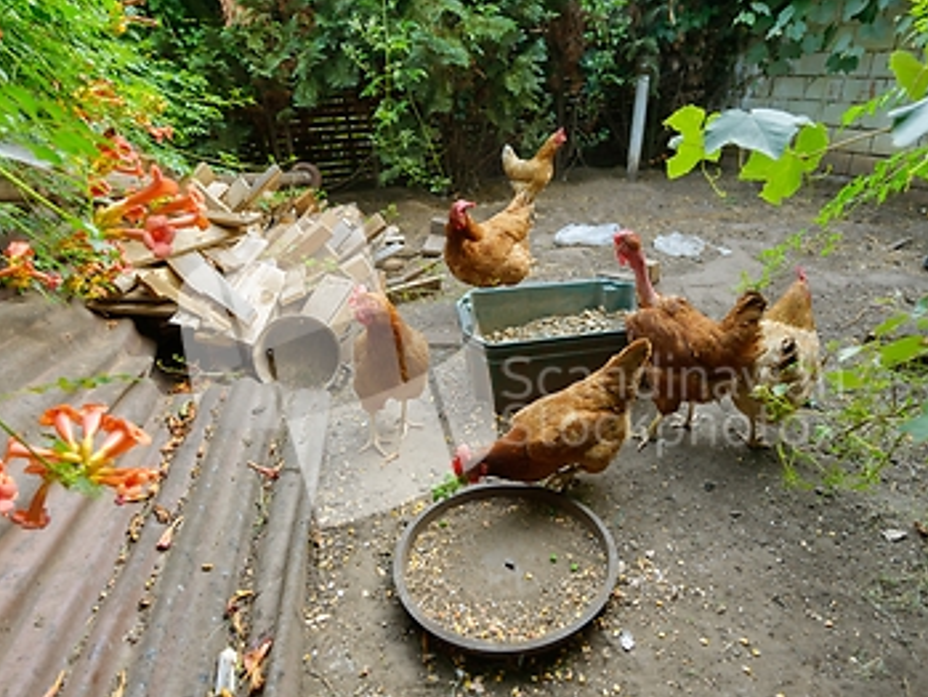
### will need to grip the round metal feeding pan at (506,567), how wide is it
53 cm.

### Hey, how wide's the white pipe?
7 cm.

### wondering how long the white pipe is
73 cm.

